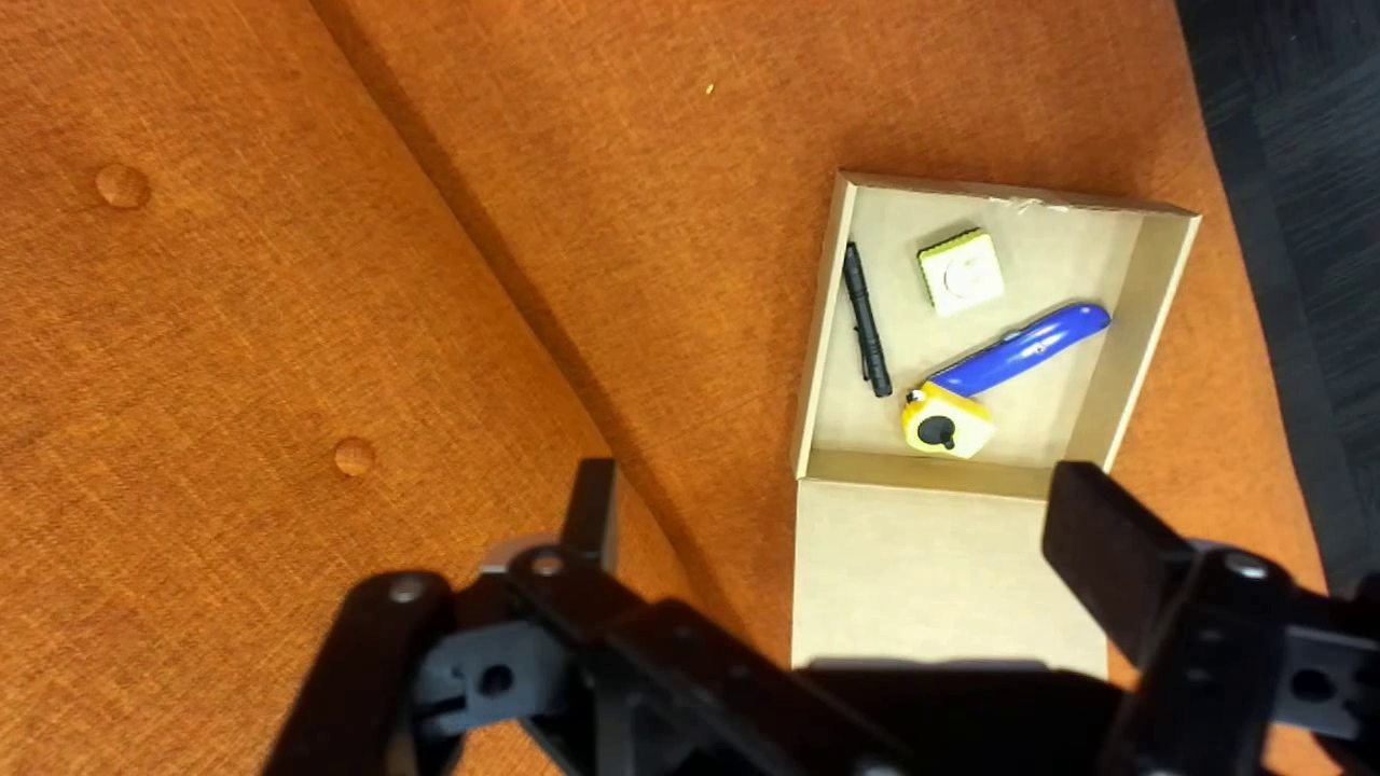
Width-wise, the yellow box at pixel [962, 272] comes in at 5.3 centimeters.
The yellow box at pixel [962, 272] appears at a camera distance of 59.7 centimeters.
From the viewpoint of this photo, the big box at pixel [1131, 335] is 60.8 centimeters away.
